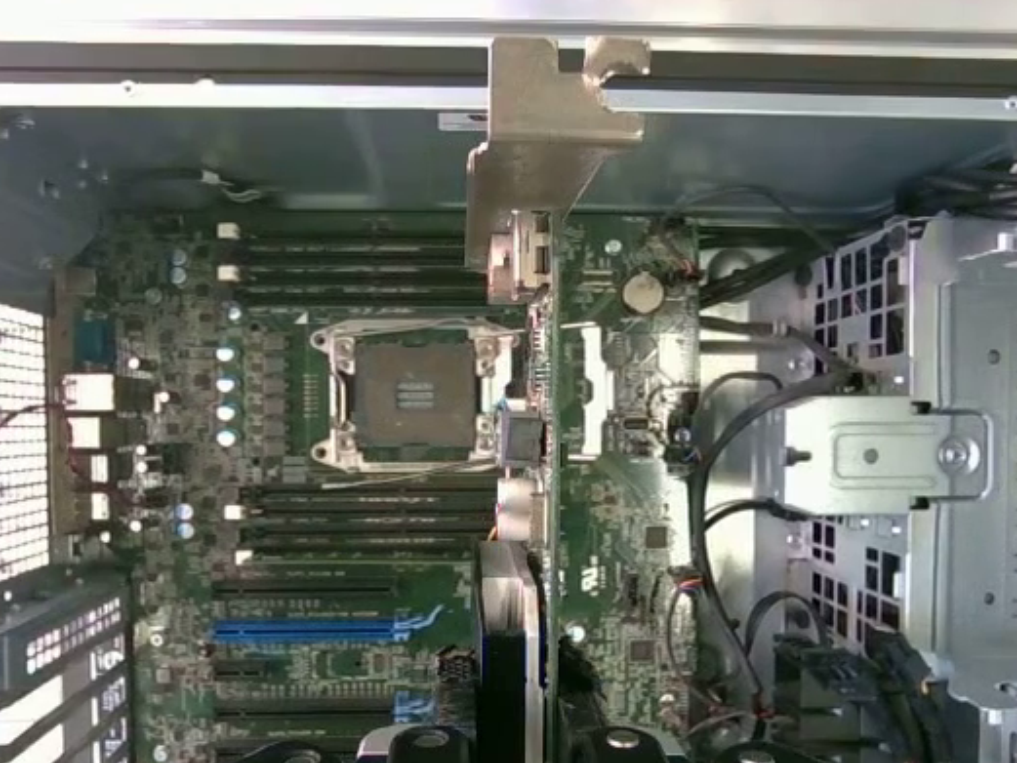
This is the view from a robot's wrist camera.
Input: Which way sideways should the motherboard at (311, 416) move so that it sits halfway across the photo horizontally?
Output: right
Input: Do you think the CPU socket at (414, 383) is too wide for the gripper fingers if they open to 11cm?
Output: No.
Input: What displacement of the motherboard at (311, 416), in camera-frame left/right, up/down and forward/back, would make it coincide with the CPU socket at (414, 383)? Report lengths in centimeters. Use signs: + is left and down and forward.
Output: -5.1, -1.6, 0.0
